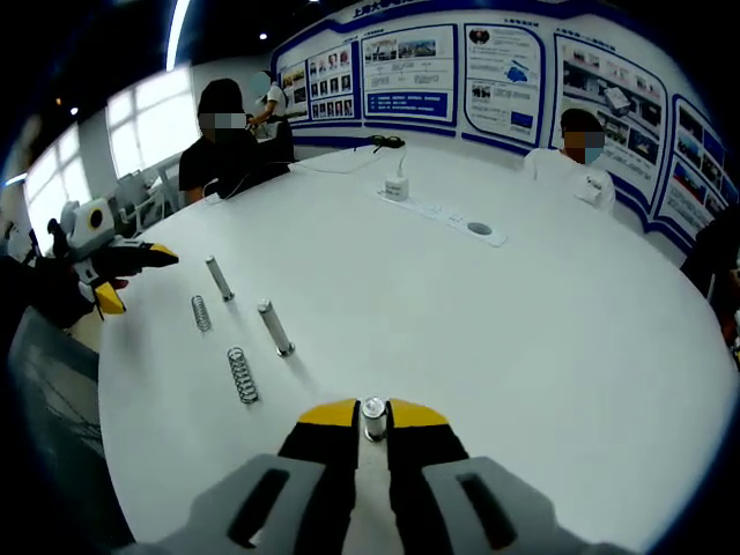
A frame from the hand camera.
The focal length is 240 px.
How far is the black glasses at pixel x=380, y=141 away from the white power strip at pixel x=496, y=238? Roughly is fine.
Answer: The distance separating the black glasses at pixel x=380, y=141 and the white power strip at pixel x=496, y=238 is roughly 773 mm.
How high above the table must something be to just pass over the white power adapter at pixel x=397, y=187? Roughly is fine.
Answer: The top of the white power adapter at pixel x=397, y=187 is 42 mm above the table.
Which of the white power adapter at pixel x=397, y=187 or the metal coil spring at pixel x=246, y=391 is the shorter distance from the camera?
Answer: Between the metal coil spring at pixel x=246, y=391 and the white power adapter at pixel x=397, y=187, the nearer to the camera turns out to be the metal coil spring.
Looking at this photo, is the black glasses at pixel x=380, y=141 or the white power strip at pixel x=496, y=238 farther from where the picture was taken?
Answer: Comparing the black glasses at pixel x=380, y=141 with the white power strip at pixel x=496, y=238, the object at greater depth is the black glasses.
